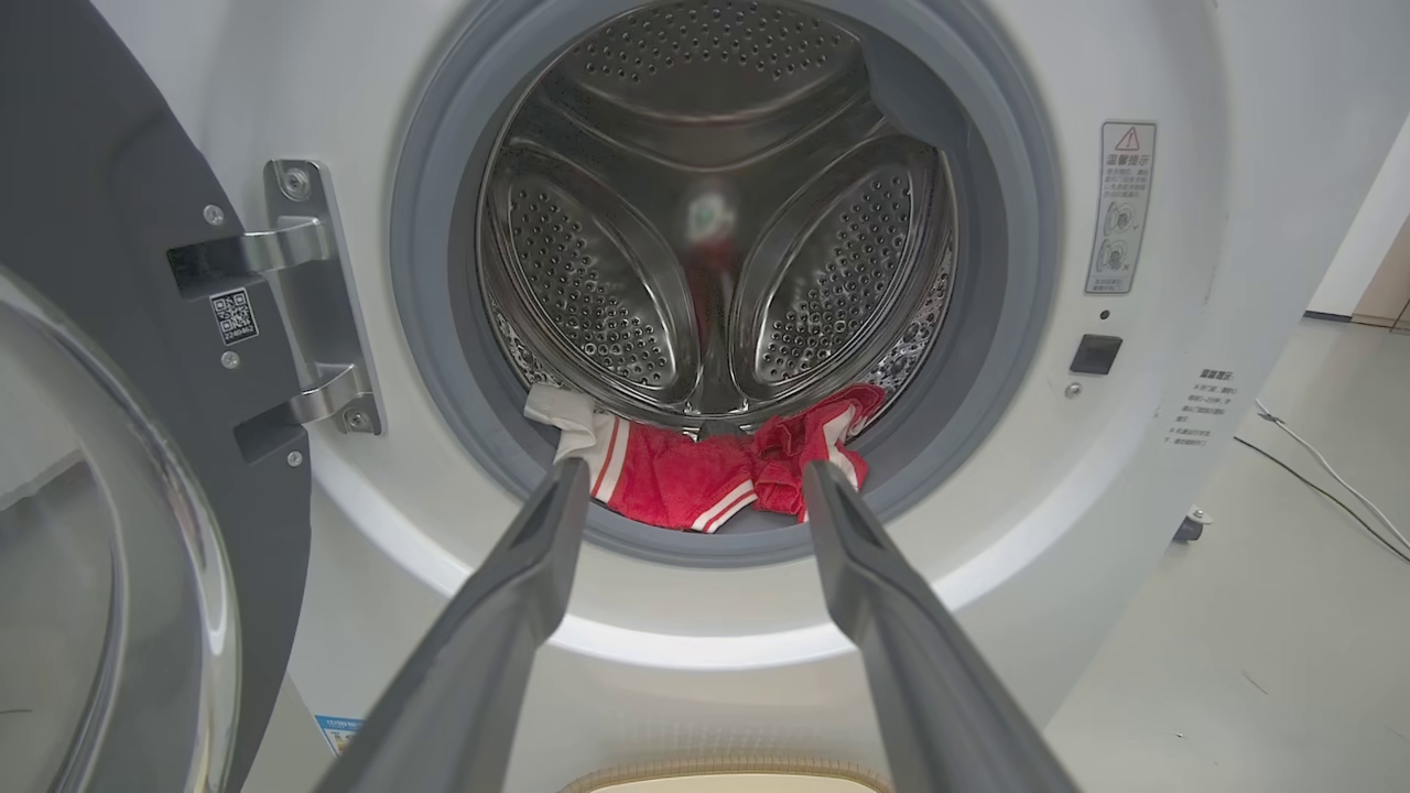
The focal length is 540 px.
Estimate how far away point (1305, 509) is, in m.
1.03
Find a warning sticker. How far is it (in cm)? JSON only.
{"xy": [1120, 206], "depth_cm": 24.3}
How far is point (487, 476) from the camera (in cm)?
31.2
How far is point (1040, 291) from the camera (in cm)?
26.3
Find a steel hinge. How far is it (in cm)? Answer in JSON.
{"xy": [310, 299], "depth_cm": 25.6}
